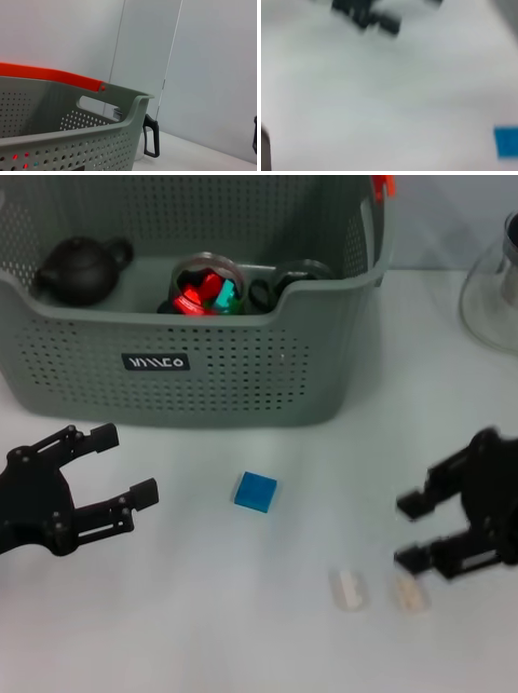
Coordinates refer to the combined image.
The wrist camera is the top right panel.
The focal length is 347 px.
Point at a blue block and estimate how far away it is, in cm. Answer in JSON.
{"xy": [511, 142], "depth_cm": 34.4}
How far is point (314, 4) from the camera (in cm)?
56.8
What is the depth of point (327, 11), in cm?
54.9
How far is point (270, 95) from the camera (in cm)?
45.6
